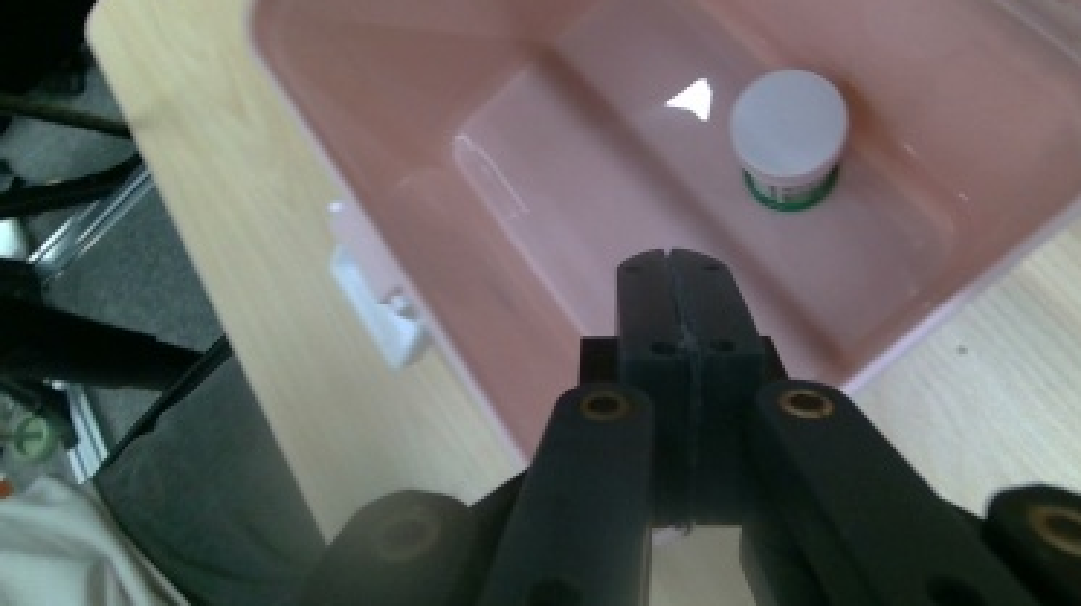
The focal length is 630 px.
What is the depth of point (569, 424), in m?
0.070
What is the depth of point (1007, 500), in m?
0.060
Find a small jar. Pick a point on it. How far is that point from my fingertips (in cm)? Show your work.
Where the fingertips would meet: pixel (663, 302), depth ≈ 11.2 cm
Small jar: pixel (786, 140), depth ≈ 21.9 cm
Ahead = object depth − fingertip depth = 21.9 − 11.2 = 10.7 cm
Right of the fingertips ≈ 5.1 cm
Down from the fingertips ≈ -5.0 cm
Total distance = √(ahead² + right² + down²) = √(10.7² + 5.1² + (-5.0)²) = 12.9 cm
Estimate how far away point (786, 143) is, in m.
0.219
